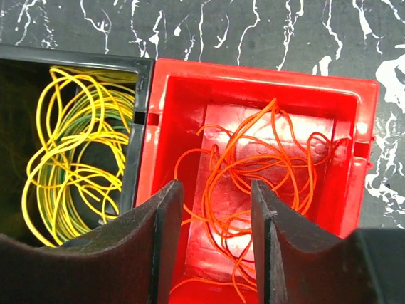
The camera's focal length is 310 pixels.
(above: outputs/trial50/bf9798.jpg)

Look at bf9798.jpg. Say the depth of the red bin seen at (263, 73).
16.0 centimeters
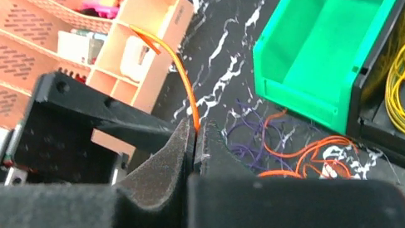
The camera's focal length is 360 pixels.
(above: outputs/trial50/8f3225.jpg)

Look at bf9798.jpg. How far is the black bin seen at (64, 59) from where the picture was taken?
19.5 centimeters
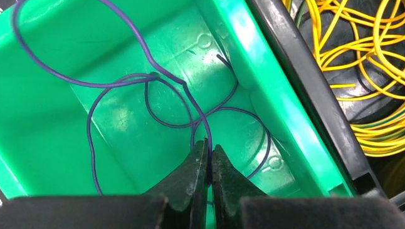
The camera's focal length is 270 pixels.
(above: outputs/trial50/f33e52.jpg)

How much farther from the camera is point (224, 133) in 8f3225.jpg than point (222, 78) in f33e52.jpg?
31.8 centimeters
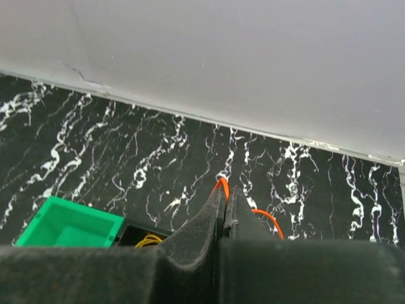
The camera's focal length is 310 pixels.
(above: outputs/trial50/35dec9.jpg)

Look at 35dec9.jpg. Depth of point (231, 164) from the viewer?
64.7 centimeters
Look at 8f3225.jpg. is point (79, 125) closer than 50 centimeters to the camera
yes
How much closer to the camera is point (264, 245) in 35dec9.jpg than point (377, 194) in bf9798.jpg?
18.0 centimeters
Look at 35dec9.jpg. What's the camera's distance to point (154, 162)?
64.3 centimeters
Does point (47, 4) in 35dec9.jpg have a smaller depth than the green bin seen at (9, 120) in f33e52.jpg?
no
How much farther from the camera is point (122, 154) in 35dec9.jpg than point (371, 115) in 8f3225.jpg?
27.9 centimeters
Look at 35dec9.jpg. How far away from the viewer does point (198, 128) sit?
70.0 centimeters
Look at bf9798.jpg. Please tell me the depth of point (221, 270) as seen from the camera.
24.6 centimeters
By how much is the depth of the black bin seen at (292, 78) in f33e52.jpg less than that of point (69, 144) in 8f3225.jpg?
14.5 centimeters
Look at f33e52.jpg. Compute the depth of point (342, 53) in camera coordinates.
16.5 centimeters
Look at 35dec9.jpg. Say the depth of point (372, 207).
59.6 centimeters
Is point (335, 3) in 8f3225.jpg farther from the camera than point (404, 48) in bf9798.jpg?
yes
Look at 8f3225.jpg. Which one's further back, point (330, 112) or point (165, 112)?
point (165, 112)
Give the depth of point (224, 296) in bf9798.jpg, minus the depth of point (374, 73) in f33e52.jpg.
6.2 centimeters
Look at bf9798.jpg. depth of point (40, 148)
25.6 centimeters
